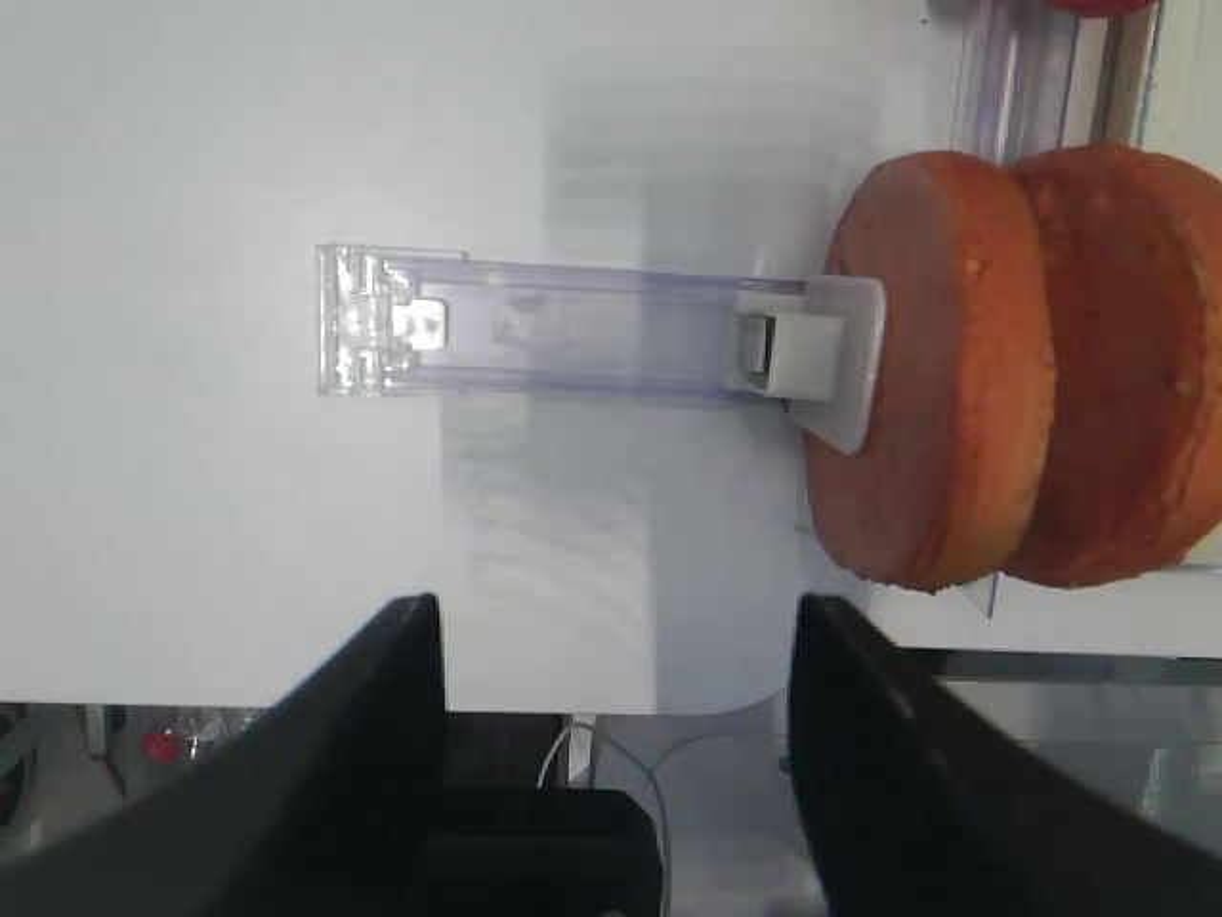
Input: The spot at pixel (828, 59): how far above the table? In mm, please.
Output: 0
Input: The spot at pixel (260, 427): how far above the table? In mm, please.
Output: 0
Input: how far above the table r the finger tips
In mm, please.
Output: 138
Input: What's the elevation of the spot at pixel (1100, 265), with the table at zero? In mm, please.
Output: 71
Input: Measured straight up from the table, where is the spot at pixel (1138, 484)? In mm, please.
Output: 87
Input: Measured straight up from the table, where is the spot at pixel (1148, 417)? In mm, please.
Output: 87
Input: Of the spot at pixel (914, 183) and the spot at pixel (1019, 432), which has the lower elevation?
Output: spot at pixel (914, 183)
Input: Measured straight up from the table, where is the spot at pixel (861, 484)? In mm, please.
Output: 62
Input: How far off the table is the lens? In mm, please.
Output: 250
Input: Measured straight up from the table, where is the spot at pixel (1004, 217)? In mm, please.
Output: 86
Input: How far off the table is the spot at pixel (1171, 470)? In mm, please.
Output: 93
